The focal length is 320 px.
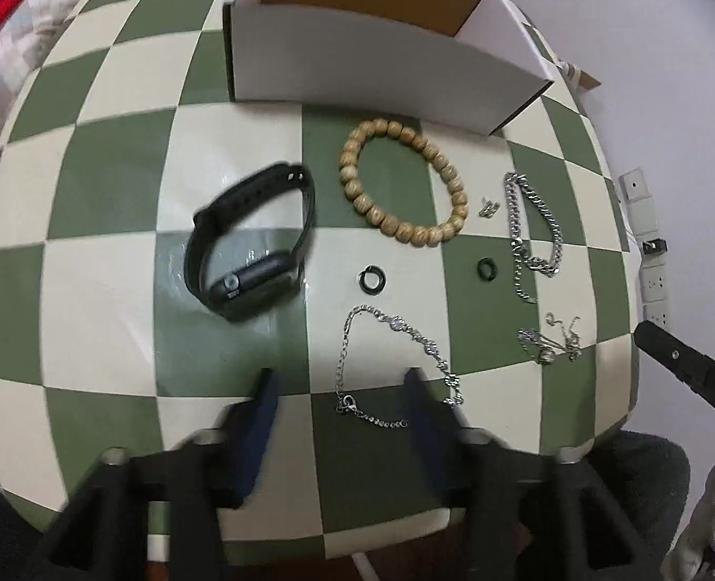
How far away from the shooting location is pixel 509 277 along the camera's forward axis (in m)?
0.183

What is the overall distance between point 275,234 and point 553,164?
0.743ft

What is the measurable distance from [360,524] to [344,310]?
0.379ft

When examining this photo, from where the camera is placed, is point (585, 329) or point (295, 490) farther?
point (585, 329)

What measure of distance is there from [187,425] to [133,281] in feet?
0.238

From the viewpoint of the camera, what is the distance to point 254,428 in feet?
0.281

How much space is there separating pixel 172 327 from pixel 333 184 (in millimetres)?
106

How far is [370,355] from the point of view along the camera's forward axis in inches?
5.99

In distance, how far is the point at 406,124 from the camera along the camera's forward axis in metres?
0.178

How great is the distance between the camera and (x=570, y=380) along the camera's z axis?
0.190 m

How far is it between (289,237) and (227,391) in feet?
0.253

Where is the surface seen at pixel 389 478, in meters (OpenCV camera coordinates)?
(0.018, 0.097, 0.146)

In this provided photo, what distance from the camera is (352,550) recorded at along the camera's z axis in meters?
0.134

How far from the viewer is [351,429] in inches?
5.69

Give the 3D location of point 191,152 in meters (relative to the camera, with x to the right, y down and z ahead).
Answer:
(-0.085, -0.072, 0.140)

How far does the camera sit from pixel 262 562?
0.120m

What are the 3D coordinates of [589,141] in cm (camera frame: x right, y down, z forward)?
(24.8, -15.5, 24.7)

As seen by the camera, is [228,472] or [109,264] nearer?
[228,472]

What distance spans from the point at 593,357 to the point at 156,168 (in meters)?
0.321

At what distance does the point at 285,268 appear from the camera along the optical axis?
117 mm

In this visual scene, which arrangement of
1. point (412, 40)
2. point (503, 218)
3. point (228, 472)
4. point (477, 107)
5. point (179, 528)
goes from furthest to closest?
point (503, 218) > point (477, 107) > point (412, 40) > point (228, 472) > point (179, 528)

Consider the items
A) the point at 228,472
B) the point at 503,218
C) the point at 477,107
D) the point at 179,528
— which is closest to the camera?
the point at 179,528

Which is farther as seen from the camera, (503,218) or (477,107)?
(503,218)
